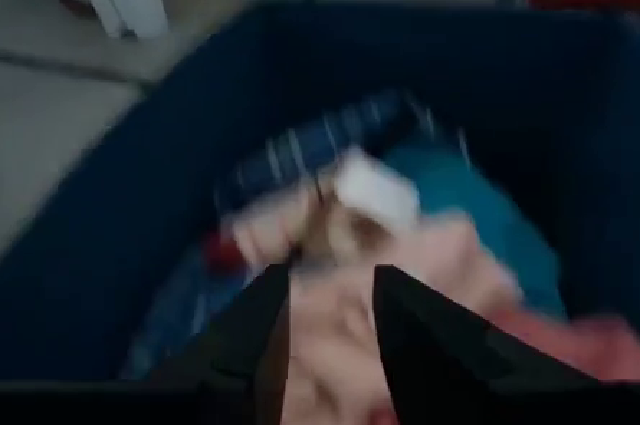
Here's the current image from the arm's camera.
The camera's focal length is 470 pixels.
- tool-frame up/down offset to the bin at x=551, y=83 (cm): 2.3 up
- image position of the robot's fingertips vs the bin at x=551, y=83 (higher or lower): lower
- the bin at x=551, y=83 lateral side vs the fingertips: right
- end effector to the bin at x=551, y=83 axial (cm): 26.0
